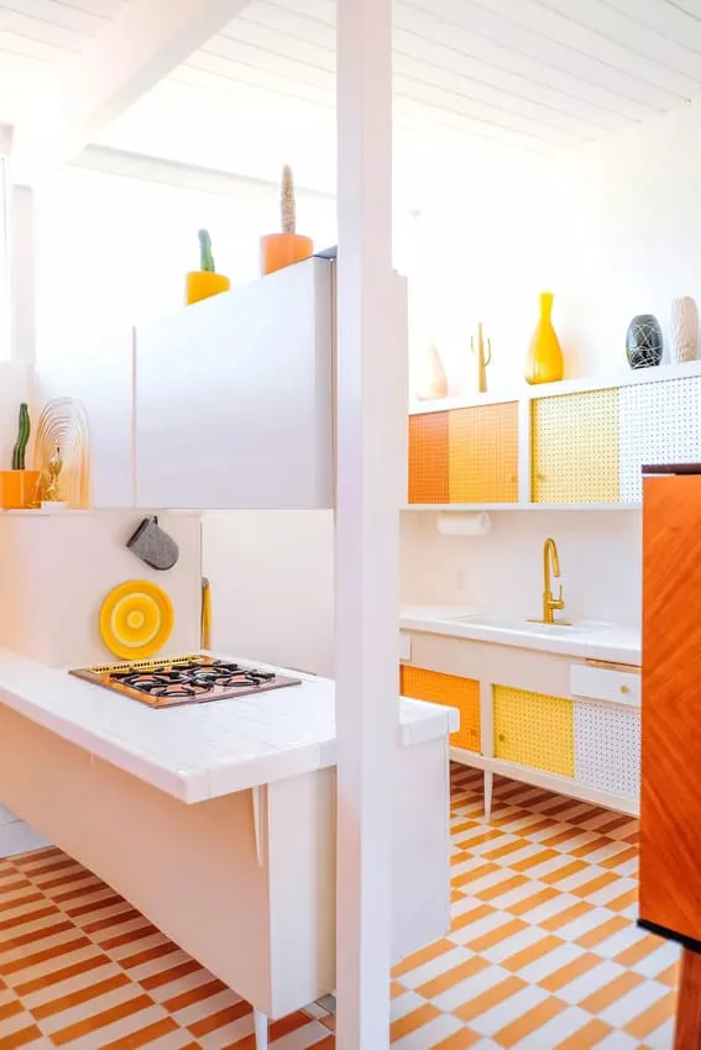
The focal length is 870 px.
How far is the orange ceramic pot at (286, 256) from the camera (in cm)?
204.5
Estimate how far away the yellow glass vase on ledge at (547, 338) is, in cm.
364.8
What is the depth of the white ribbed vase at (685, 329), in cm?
315.4
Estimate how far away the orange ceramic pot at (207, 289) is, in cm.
233.0
